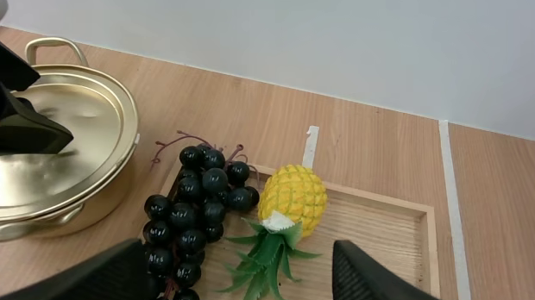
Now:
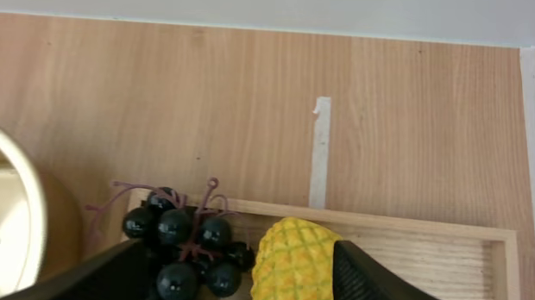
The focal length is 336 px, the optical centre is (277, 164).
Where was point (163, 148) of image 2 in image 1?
[202, 137]
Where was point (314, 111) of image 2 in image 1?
[307, 132]
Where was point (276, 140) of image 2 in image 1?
[280, 144]
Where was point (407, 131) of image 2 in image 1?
[367, 152]
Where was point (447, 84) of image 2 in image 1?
[393, 131]
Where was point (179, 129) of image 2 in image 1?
[215, 128]
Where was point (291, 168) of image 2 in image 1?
[288, 161]
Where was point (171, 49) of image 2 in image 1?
[218, 85]
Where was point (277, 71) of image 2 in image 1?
[285, 108]
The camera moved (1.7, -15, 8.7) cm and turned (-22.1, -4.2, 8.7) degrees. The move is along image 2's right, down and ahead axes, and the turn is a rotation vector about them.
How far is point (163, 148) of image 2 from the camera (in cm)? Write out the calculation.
Match in image 1: (202, 137)
Lens distortion: small
Corrected for the turn = (202, 137) rotated by (22.1, 4.2, -8.7) degrees = (207, 9)
Parallax in y = 9 - 148 = -139 px
Pixels from centre = 9 - 164 = -155 px
Depth = (focal length × move down - pixels from centre × move ahead) / parallax = (336 × (-15) - (-155) × 8.7) / (-139) = (-5040 - (-1348.5)) / (-139) = -3691.5 / (-139) = 26.6 cm
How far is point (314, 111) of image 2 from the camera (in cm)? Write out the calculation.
Match in image 1: (307, 132)
Lens distortion: small
Corrected for the turn = (307, 132) rotated by (22.1, 4.2, -8.7) degrees = (321, -19)
Parallax in y = -19 - 111 = -130 px
Pixels from centre = -19 - 164 = -183 px
Depth = (focal length × move down - pixels from centre × move ahead) / parallax = (336 × (-15) - (-183) × 8.7) / (-130) = (-5040 - (-1592.1)) / (-130) = -3447.9 / (-130) = 26.5 cm
